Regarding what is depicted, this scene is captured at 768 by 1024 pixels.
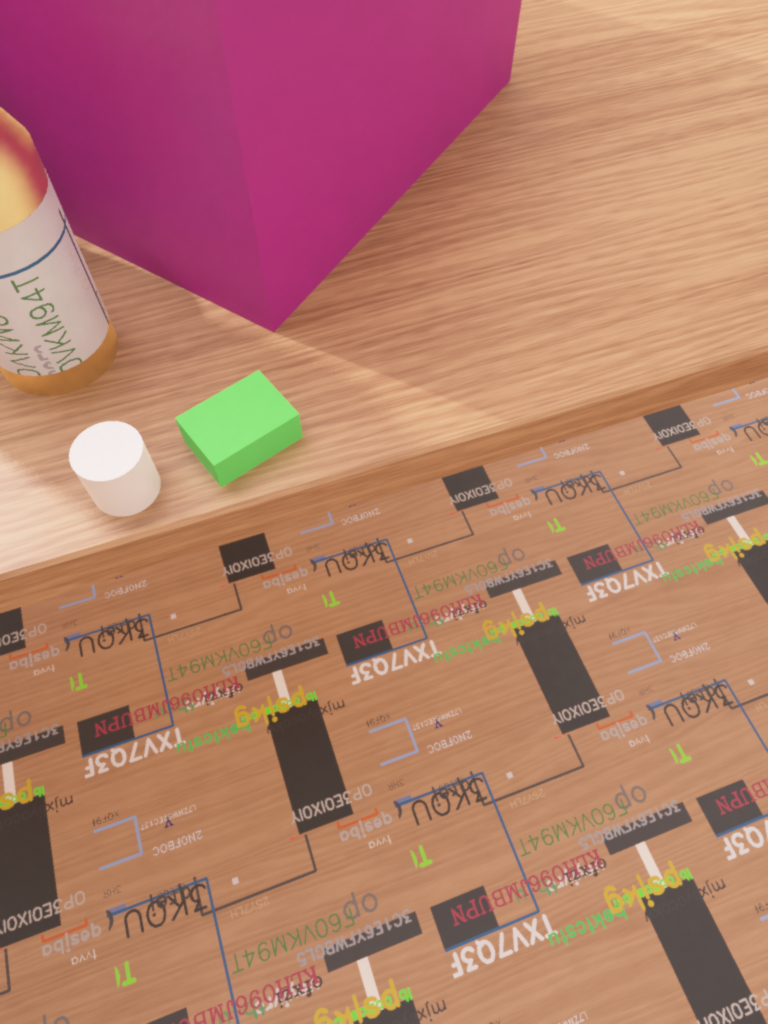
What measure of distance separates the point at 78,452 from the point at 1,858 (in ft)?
2.932

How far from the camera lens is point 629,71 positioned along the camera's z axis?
1.630 feet

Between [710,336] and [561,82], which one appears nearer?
[710,336]

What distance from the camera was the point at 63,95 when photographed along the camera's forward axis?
32.9 cm

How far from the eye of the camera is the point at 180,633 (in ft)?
3.695

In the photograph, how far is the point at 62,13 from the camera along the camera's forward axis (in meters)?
0.291

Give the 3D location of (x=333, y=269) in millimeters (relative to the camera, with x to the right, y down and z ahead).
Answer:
(-27, -130, 404)

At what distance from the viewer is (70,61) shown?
0.309 metres

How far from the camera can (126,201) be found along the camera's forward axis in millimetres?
364

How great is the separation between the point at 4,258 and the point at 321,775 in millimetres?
865

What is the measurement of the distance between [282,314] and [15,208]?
0.431 feet

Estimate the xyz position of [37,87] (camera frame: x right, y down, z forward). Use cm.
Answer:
(-15.4, -18.8, 33.4)

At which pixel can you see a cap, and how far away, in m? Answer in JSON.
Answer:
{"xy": [115, 468], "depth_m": 0.305}

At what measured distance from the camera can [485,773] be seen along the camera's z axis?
1.026 metres

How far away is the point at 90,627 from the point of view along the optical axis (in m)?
1.131

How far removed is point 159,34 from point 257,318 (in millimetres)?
132

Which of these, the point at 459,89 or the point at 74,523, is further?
the point at 459,89

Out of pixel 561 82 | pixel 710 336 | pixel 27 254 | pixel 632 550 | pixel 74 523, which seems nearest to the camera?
pixel 27 254
